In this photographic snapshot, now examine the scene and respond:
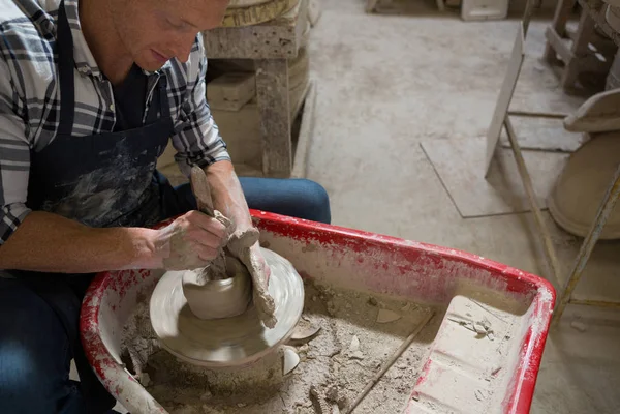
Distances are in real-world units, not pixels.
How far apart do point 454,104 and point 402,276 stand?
229 centimetres

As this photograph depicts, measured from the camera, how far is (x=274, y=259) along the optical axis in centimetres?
148

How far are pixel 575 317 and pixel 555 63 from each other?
256cm

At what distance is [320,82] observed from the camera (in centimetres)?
378

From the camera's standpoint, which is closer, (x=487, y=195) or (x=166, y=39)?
(x=166, y=39)

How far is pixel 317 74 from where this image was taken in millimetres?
3881

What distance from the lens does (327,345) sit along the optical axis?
1501 mm

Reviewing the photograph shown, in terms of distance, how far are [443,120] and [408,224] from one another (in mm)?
1079

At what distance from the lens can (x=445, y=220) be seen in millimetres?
2561

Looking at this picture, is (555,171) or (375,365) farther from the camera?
(555,171)

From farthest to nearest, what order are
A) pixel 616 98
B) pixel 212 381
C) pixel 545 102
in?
pixel 545 102, pixel 616 98, pixel 212 381

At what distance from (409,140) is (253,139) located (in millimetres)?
1050

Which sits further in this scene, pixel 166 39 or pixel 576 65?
pixel 576 65

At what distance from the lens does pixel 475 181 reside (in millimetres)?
2807

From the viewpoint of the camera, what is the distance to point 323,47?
4277 millimetres

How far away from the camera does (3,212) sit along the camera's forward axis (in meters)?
1.11

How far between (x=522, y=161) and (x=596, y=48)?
1.57m

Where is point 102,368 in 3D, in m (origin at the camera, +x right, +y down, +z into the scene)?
(-0.48, 0.37, 1.18)

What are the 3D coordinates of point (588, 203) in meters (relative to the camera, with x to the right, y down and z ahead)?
(1.28, -0.02, 2.34)

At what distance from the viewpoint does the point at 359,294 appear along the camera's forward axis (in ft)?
5.25

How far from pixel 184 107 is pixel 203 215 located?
45 cm

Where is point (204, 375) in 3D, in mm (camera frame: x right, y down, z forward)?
(-299, 474, 1439)

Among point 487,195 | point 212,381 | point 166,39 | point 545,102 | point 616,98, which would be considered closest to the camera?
point 166,39
